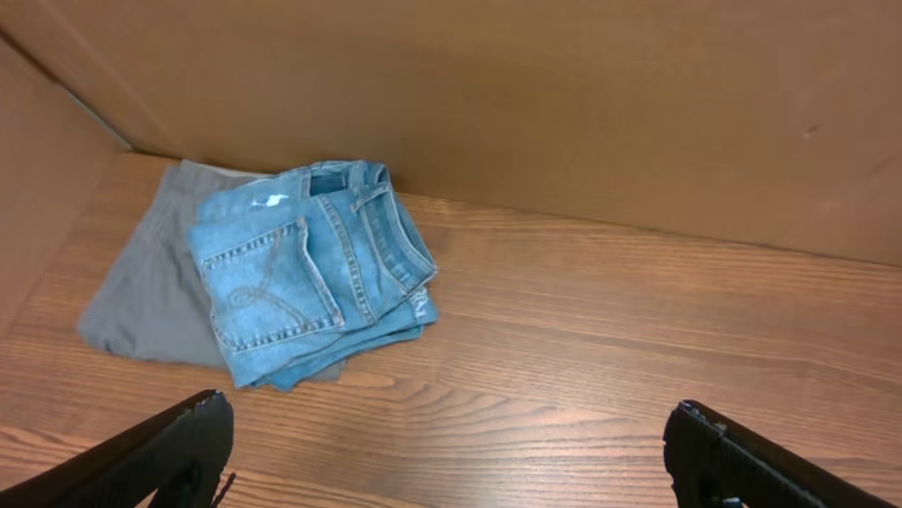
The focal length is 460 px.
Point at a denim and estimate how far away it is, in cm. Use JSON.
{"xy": [314, 261], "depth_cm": 49.7}
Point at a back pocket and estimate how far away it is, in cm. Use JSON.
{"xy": [274, 302], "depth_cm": 48.5}
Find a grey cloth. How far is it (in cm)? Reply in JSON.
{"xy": [145, 318], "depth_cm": 51.9}
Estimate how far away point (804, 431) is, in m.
0.522
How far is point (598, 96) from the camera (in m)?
0.433
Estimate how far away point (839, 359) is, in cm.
56.1
